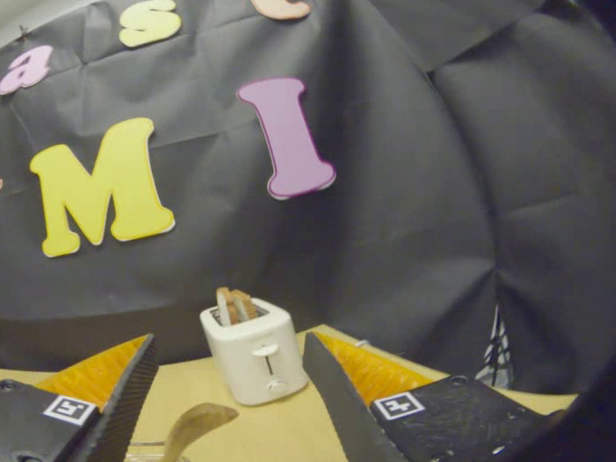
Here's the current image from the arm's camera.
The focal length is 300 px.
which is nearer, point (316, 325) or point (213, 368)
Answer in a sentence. For point (316, 325) versus point (213, 368), closer to the camera is point (213, 368).
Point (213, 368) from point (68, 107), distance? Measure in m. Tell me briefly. distance from point (213, 368) to point (68, 107) is roughly 0.841 meters
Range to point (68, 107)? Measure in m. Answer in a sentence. The distance between the camera and point (68, 107) comes out to 0.530 meters.
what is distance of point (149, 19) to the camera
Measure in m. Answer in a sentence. As far as I can tell, point (149, 19) is 0.594 meters from the camera.
